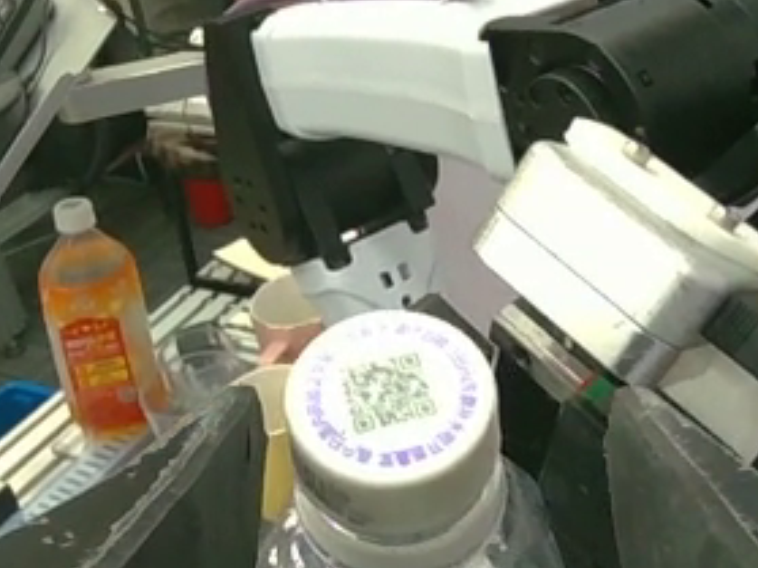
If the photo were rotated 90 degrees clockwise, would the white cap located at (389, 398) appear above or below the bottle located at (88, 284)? Below
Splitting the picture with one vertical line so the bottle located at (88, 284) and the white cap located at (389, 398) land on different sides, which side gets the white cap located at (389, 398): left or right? Right
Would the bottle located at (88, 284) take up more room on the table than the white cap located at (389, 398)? Yes
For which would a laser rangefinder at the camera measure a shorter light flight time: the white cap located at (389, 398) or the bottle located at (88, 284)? The white cap
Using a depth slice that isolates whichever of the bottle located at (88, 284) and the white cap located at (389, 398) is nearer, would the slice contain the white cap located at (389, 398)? Yes
